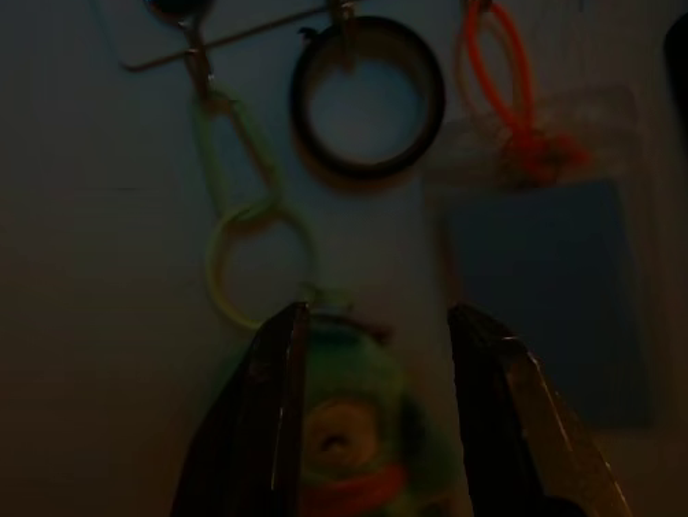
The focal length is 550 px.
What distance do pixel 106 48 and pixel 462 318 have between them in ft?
0.422

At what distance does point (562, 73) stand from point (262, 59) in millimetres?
88

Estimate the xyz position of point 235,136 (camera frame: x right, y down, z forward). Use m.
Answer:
(-0.032, -0.036, 0.165)

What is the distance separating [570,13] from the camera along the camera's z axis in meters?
0.159

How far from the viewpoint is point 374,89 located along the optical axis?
16.4 centimetres

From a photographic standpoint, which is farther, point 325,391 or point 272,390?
point 325,391

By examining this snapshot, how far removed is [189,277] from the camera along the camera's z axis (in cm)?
16.9

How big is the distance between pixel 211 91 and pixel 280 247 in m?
0.050

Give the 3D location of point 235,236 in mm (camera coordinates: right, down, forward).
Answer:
(-33, -7, 169)

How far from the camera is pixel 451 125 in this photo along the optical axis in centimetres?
16.5

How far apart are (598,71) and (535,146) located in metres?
0.029

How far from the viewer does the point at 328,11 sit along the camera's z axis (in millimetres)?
160

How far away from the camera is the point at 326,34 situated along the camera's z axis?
0.160 metres

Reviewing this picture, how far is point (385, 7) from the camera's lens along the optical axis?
16.1 cm

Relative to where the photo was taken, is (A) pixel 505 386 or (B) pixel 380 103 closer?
(A) pixel 505 386

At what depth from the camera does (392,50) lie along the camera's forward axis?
0.533ft

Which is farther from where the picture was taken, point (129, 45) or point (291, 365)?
point (129, 45)

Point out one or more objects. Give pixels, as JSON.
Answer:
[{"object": "soft green toy", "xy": [351, 453]}]
